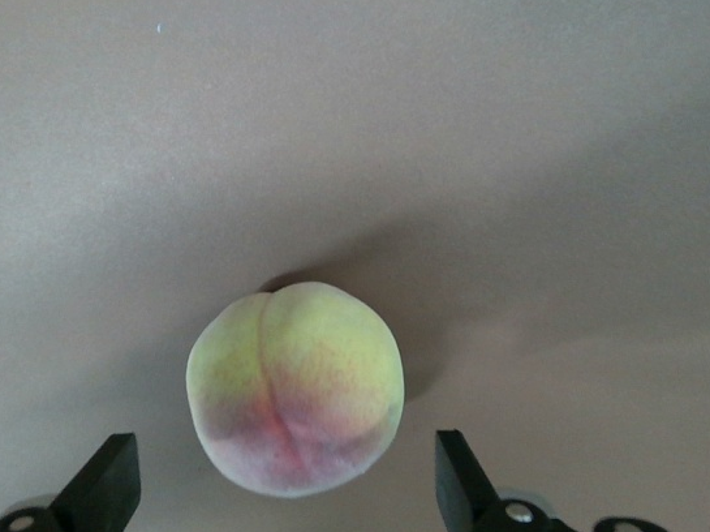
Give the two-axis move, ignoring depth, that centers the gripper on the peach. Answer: right by 0.3 cm and up by 2.0 cm
